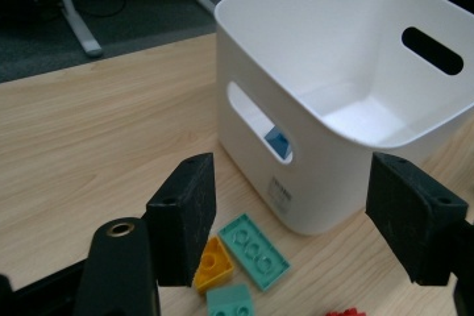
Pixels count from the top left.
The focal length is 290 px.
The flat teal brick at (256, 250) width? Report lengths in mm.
33

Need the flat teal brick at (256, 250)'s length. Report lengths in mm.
64

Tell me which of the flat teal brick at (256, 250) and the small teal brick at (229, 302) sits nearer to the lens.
small teal brick

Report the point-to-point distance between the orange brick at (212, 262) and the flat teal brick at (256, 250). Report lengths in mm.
40

